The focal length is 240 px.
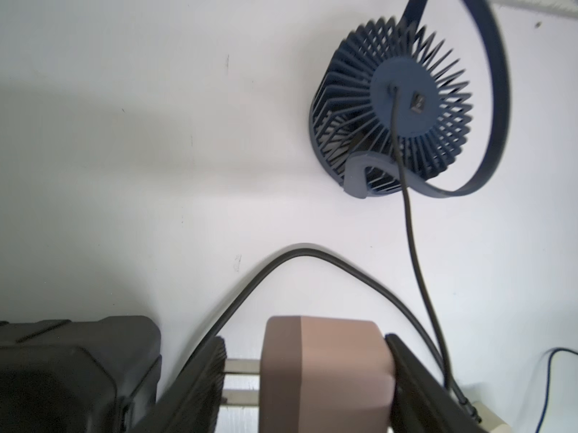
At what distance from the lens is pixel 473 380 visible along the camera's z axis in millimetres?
248

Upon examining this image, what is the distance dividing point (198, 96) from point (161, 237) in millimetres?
122

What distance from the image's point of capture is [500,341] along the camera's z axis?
10.01 inches

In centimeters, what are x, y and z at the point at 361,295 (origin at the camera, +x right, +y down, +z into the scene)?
(7.2, 7.2, 23.5)

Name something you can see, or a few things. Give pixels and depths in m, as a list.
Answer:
- pink-brown plug adapter (326,374): 0.068 m

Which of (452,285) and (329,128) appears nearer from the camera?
(329,128)

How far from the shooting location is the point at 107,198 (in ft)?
0.696

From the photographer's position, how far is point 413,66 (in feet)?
0.591

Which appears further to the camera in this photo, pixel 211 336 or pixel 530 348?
pixel 530 348

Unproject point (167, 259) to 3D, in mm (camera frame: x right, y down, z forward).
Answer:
(-103, 34, 215)

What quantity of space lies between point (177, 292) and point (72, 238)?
91 millimetres

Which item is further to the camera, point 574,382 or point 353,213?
point 574,382

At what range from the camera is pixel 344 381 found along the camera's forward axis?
0.226ft

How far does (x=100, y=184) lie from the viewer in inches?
8.36

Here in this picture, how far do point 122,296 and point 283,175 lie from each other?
165 millimetres

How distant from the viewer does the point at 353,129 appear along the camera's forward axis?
0.613ft

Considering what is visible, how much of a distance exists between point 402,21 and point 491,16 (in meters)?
0.061

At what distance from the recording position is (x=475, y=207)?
0.258m
